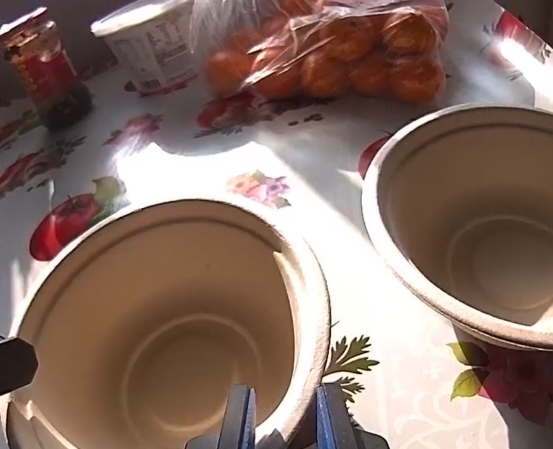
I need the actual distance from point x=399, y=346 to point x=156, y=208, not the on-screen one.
I'd say 119mm.

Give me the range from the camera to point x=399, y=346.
That's 177mm.

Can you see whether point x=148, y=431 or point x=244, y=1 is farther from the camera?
Probably point x=244, y=1.

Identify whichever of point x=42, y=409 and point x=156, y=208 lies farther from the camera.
I think point x=156, y=208.

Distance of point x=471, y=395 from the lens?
Approximately 152mm.

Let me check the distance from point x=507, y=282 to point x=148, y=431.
About 171mm apart.

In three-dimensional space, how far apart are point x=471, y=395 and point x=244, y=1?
Around 327mm.

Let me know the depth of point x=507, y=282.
Roughly 180mm.

